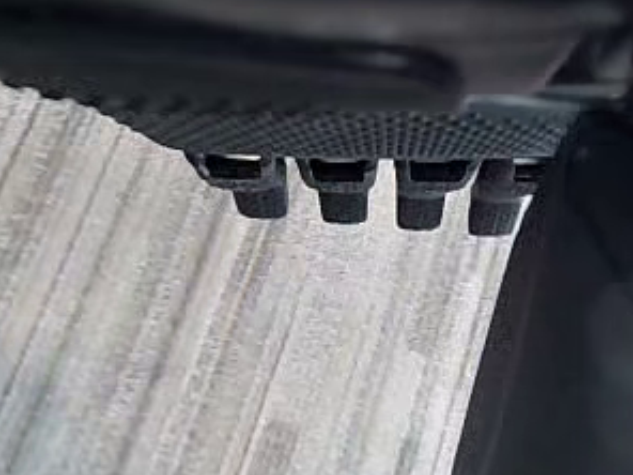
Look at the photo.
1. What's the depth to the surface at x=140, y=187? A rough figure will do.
0.62 m.
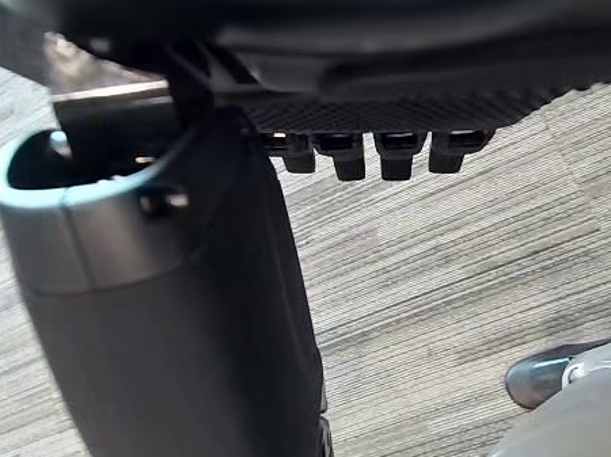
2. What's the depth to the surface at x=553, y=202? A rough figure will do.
0.56 m.
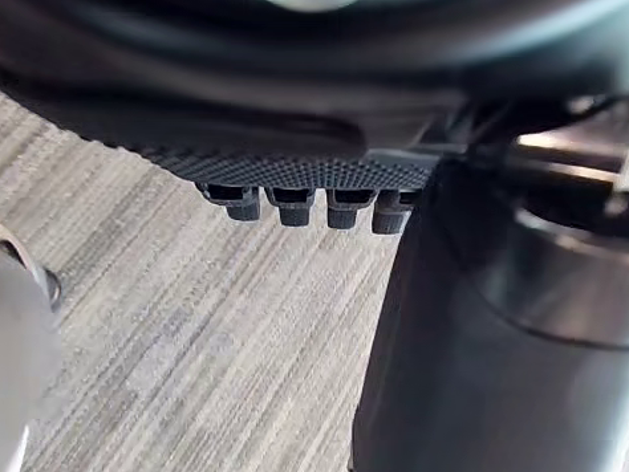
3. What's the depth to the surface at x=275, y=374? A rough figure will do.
0.64 m.
